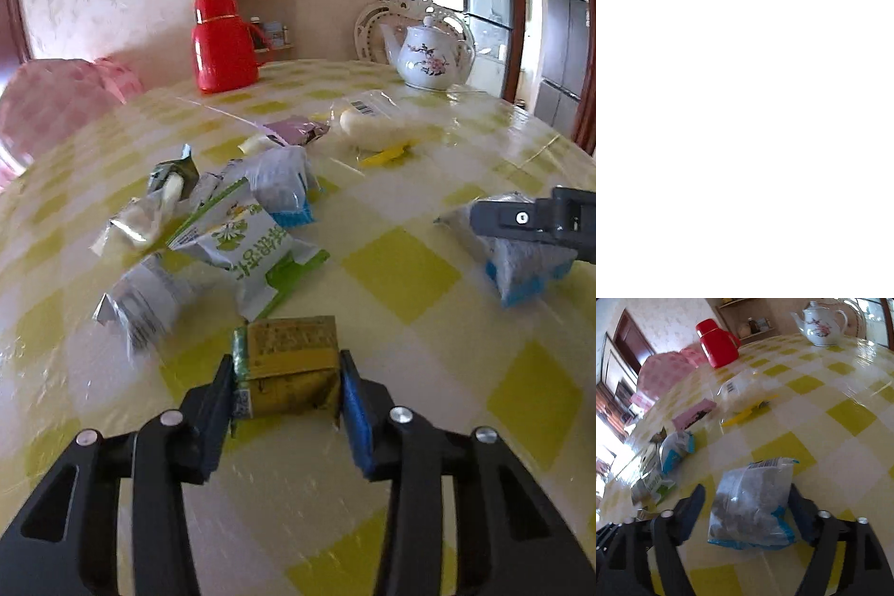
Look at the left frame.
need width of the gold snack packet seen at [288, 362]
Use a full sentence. Measured across, the gold snack packet seen at [288, 362] comes to 3.9 cm.
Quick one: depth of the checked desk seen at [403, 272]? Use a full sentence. Along the camera's viewing axis, the checked desk seen at [403, 272] is 16.0 cm out.
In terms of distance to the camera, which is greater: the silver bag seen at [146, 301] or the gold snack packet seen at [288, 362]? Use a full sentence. Checking the silver bag seen at [146, 301] against the gold snack packet seen at [288, 362], the farther from the camera turns out to be the silver bag.
